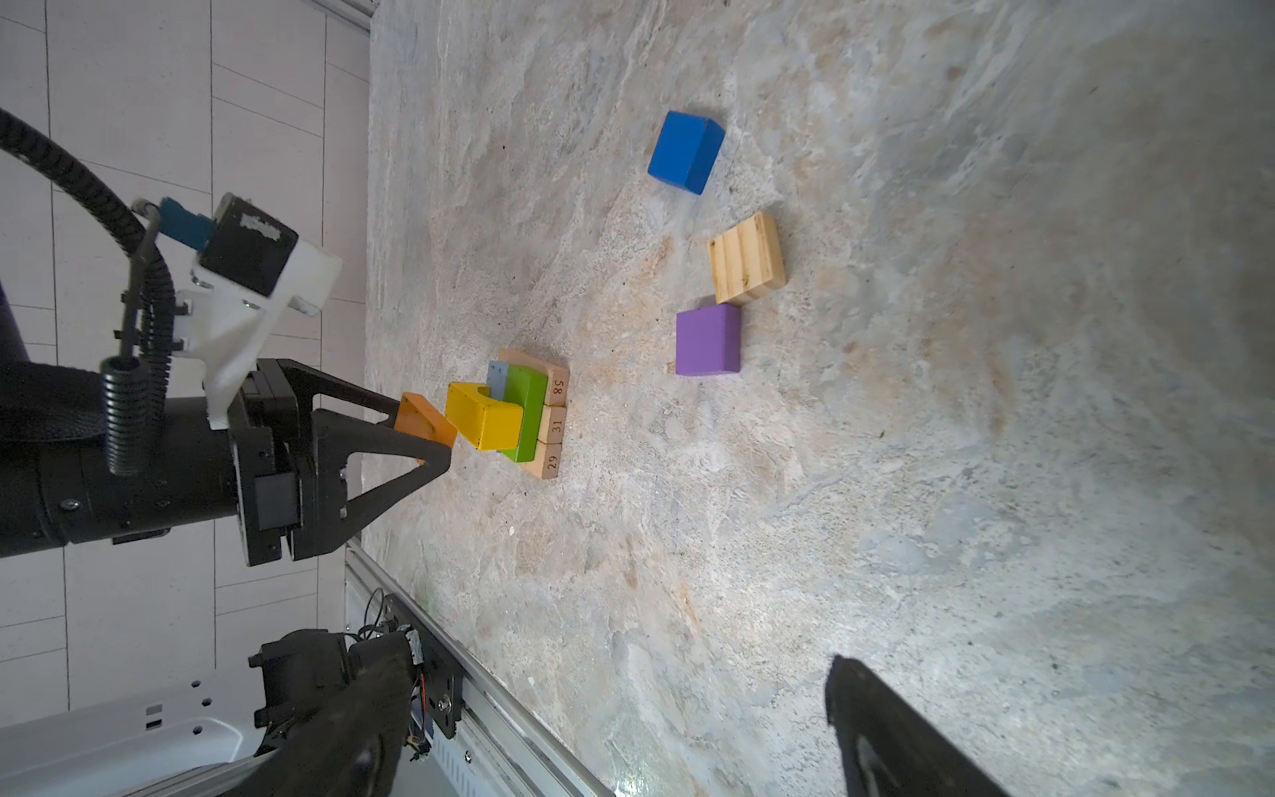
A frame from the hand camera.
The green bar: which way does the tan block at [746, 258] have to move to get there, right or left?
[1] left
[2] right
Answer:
1
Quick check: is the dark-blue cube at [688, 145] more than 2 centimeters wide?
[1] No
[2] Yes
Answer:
2
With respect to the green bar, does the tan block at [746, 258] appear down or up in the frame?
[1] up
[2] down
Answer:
1
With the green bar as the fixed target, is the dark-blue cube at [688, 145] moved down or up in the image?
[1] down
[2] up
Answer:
1
